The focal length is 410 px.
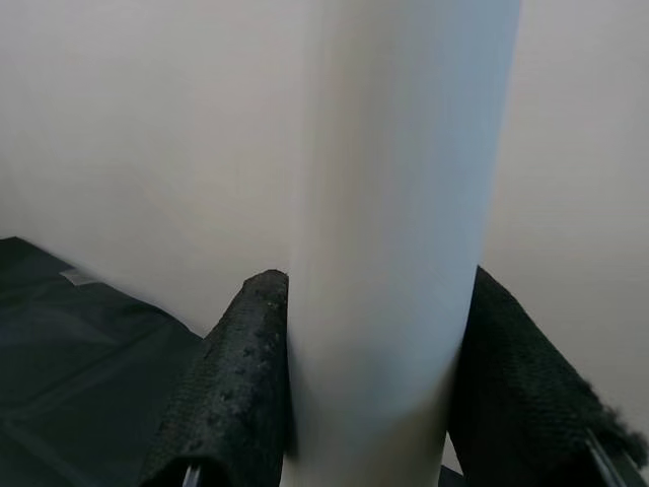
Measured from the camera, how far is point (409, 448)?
0.227 feet

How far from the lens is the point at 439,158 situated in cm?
5.7

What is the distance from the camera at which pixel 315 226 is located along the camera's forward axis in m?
0.06

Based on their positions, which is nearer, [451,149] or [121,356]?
[451,149]

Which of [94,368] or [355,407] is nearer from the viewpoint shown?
[355,407]

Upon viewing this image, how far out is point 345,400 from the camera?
6.5cm

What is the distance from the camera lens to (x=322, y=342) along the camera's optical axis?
0.06 m

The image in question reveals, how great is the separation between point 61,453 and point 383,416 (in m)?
0.38

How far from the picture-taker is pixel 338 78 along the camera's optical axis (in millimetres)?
57

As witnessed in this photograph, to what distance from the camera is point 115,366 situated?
0.43 meters

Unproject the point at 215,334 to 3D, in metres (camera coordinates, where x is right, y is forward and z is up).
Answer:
(-0.018, 0.068, -0.015)

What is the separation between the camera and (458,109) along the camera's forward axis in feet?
0.18

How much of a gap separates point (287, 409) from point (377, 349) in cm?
2.3

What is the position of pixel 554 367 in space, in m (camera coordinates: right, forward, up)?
(0.033, 0.059, -0.018)

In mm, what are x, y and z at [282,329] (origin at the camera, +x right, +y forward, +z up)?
(-8, 70, -15)

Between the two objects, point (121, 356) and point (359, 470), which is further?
point (121, 356)

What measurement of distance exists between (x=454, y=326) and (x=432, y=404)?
1.4 cm

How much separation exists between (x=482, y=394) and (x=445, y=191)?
0.03 m

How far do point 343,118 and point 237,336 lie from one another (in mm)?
37

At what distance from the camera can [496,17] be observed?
56 millimetres
